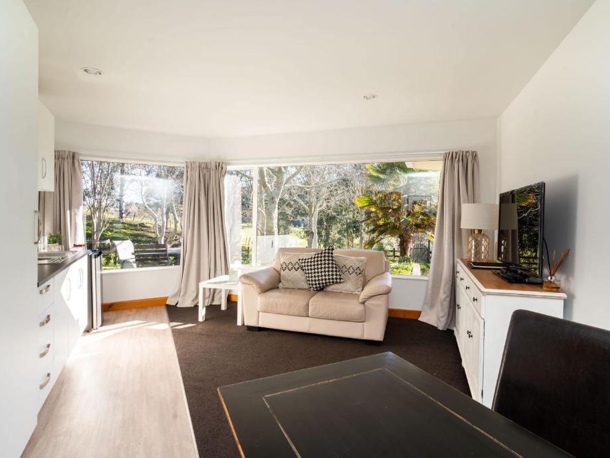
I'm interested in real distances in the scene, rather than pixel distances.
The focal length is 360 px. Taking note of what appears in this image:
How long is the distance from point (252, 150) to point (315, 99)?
1841mm

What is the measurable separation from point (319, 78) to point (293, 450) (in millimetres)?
2850

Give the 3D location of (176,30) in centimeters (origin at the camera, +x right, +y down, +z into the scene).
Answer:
(-82, -126, 232)

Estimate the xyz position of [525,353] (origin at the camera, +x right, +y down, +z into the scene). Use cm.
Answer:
(67, 37, 106)

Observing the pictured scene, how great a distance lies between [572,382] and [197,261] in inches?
189

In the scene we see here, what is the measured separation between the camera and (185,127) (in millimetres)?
4751

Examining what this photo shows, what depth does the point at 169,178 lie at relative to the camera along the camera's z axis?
5216mm

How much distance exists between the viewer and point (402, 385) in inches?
44.9

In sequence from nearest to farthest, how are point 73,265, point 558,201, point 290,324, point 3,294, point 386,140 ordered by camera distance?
point 3,294, point 558,201, point 73,265, point 290,324, point 386,140

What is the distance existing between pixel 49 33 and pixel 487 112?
3.94 meters

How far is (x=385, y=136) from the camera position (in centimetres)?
455

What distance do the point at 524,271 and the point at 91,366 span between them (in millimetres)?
3519

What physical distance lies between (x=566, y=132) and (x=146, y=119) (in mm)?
4230

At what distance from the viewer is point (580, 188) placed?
2.07m

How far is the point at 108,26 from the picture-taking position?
229 cm

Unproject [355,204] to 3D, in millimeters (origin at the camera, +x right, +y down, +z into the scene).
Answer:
(689, -330, 4883)

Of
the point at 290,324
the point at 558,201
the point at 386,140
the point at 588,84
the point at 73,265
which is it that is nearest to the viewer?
the point at 588,84

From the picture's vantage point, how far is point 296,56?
104 inches

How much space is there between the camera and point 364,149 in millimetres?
4641

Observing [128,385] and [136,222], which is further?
[136,222]

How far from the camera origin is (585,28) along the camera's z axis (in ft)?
6.60

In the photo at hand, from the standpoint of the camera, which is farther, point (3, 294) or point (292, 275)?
point (292, 275)

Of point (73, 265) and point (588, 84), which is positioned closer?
point (588, 84)
